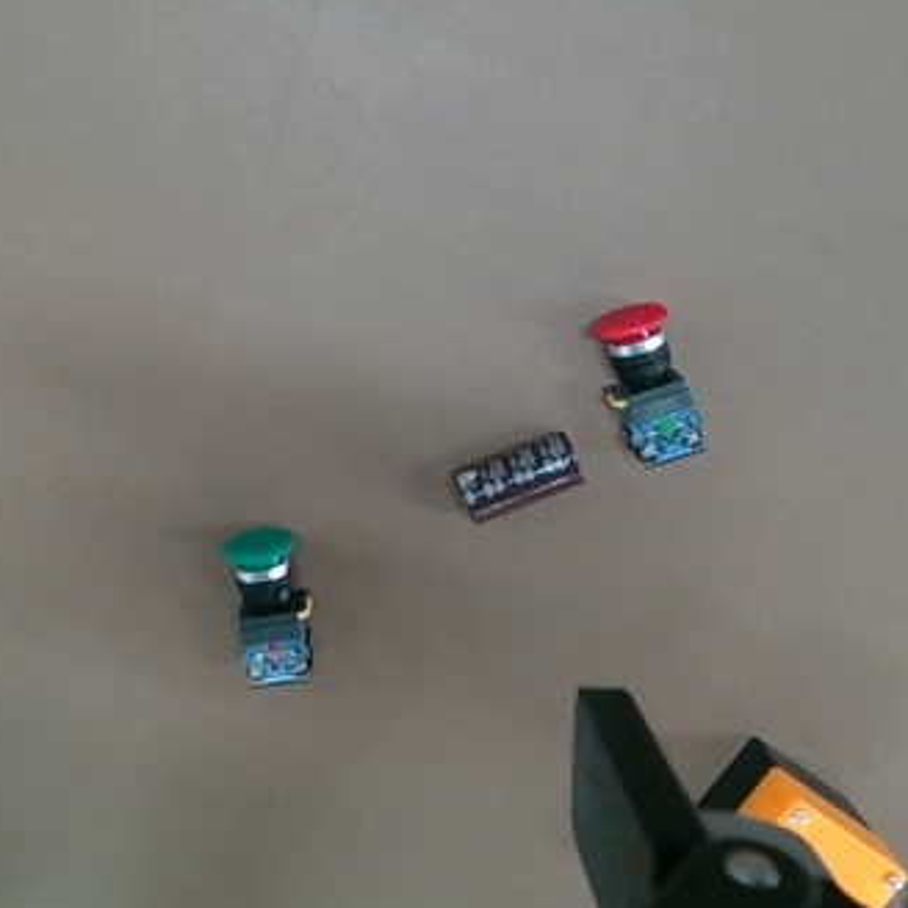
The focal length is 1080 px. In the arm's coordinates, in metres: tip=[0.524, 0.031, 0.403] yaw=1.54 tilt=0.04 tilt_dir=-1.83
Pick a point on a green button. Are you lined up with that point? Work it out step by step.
Green button: pixel (258, 549)
Going straight down, the gripper lands at: (343, 355)
Offset right in the picture ~ -0.045 m
Offset up in the picture ~ -0.098 m
Picture right, in the arm's axes = (cos(yaw), sin(yaw)) = (cos(1.54), sin(1.54)) = (0.031, 1.000)
Picture up, in the arm's axes = (-sin(yaw), cos(yaw)) = (-1.000, 0.031)
Move = offset right * picture right + offset up * picture up = -0.045 * (0.031, 1.000) + (-0.098) * (-1.000, 0.031) = (0.097, -0.048) m
Goal = tip + move = (0.524, 0.031) + (0.097, -0.048) = (0.621, -0.017) m
Distance to move = sqrt(0.097**2 + (-0.048)**2) = 0.108 m
Lined up (within 0.02 m)? 0.108 >= 0.02, so no
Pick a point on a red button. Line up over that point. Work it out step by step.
Red button: pixel (632, 322)
Going straight down, the gripper lands at: (343, 355)
Offset right in the picture ~ 0.146 m
Offset up in the picture ~ 0.019 m
Picture right, in the arm's axes = (cos(yaw), sin(yaw)) = (cos(1.54), sin(1.54)) = (0.031, 1.000)
Picture up, in the arm's axes = (-sin(yaw), cos(yaw)) = (-1.000, 0.031)
Move = offset right * picture right + offset up * picture up = 0.146 * (0.031, 1.000) + 0.019 * (-1.000, 0.031) = (-0.014, 0.147) m
Goal = tip + move = (0.524, 0.031) + (-0.014, 0.147) = (0.510, 0.178) m
Distance to move = sqrt((-0.014)**2 + 0.147**2) = 0.148 m
Lined up before moving (within 0.02 m)? 0.148 >= 0.02, so no
